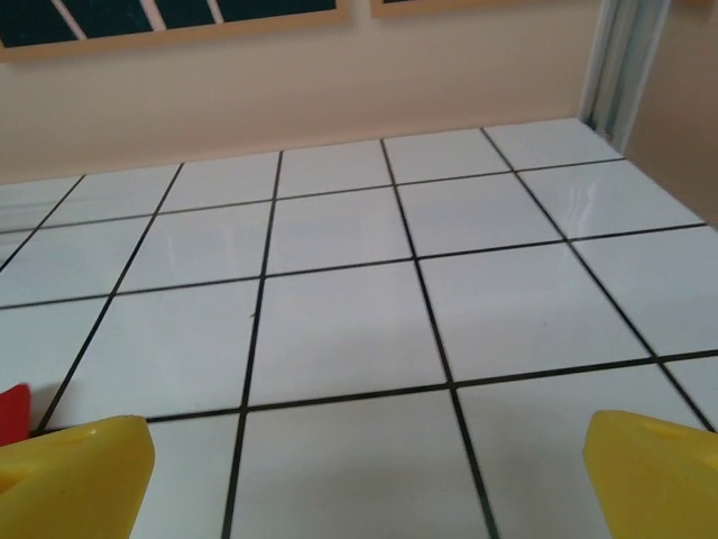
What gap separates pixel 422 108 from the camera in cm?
46.2

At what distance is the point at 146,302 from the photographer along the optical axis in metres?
0.279

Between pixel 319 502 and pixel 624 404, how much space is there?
139mm

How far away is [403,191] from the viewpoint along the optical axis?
0.357 meters

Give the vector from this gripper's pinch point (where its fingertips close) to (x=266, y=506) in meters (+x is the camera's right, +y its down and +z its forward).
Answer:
(-0.039, 0.058, 0.082)

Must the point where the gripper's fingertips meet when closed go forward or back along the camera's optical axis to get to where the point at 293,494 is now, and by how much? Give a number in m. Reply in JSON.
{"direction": "forward", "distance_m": 0.085}

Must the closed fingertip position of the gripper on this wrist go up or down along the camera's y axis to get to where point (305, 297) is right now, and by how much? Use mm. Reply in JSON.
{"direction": "up", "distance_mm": 21}

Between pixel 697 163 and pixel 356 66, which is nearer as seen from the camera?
pixel 697 163

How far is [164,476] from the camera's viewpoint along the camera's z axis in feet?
0.619

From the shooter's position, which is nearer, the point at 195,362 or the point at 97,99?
the point at 195,362

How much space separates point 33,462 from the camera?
0.232ft

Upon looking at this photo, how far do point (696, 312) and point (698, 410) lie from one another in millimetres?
65

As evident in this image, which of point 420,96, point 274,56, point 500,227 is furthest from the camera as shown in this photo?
point 420,96

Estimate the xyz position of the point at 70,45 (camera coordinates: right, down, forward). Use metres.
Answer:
(-0.265, -0.210, 0.404)

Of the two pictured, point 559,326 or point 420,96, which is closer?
point 559,326

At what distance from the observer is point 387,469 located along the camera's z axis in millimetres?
182

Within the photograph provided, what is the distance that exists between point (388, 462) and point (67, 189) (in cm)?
40.6

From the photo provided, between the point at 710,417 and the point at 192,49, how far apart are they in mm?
468

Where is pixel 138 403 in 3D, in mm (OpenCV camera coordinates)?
(-110, 64, 219)

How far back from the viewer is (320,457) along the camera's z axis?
189 mm

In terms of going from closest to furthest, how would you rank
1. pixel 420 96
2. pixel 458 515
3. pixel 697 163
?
1. pixel 458 515
2. pixel 697 163
3. pixel 420 96

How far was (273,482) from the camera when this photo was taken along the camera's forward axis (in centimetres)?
18.2

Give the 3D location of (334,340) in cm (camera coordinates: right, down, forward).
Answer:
(-1.3, 3.6, 24.0)

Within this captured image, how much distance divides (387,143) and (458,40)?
0.392 ft

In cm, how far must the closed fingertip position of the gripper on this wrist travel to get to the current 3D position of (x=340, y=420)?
11.5

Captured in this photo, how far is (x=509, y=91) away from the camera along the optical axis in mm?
460

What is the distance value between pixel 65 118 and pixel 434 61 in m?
0.373
